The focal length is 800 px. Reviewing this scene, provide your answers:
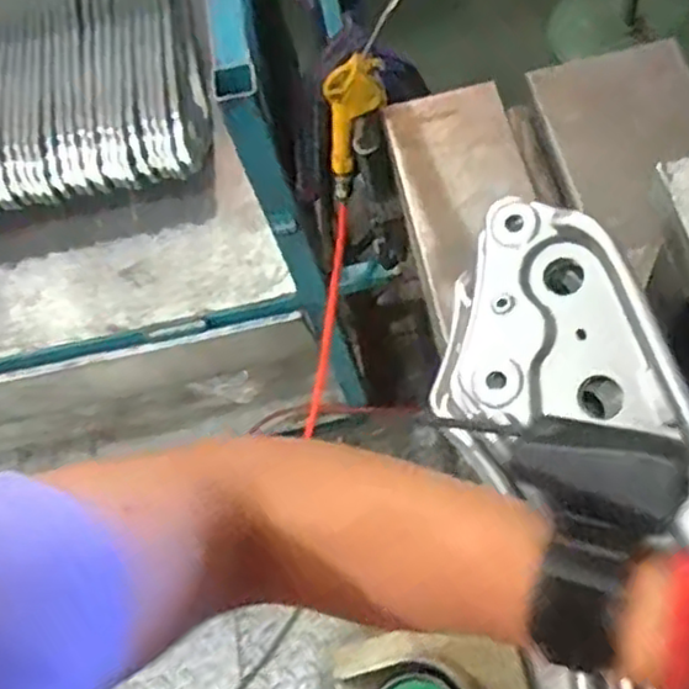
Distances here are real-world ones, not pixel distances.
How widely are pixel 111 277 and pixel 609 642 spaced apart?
933mm

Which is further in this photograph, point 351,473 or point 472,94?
point 472,94

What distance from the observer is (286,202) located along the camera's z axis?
0.853 meters

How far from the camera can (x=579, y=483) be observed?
12.45 inches

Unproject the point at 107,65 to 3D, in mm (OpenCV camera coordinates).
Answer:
(-305, -362, 1047)

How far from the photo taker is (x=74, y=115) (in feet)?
3.422

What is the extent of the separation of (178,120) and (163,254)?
180 millimetres

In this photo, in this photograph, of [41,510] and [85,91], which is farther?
[85,91]

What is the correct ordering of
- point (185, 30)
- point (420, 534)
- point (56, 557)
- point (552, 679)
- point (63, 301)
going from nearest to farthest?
point (56, 557) < point (420, 534) < point (552, 679) < point (185, 30) < point (63, 301)

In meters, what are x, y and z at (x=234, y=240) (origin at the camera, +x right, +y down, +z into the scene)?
(-0.143, -0.138, 1.071)

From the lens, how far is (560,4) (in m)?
2.058

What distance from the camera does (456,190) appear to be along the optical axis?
686mm

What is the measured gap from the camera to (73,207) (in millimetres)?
1061

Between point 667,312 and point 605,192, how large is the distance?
29.0cm

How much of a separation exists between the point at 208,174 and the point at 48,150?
0.628 feet

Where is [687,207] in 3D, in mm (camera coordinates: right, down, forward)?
(179, -71, 400)

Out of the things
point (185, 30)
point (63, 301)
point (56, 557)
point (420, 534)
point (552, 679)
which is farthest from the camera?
point (63, 301)

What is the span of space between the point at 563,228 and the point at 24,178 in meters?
0.782

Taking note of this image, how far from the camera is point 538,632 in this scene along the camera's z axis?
0.312 meters

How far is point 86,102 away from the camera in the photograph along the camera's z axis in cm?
103.8

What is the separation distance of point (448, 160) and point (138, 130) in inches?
19.22

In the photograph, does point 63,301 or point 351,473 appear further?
point 63,301

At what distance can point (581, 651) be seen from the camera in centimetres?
30.7
